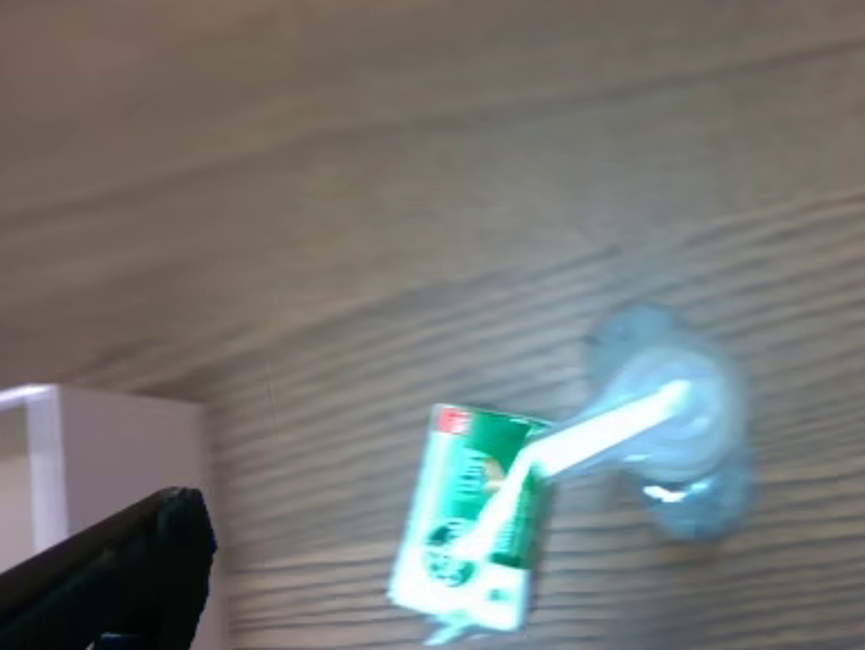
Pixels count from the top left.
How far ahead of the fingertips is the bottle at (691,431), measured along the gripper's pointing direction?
Around 0.077 m forward.
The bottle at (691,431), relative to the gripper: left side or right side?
Easy: right.
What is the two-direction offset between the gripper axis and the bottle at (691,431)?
Move the gripper 0.036 m right and 0.042 m down.
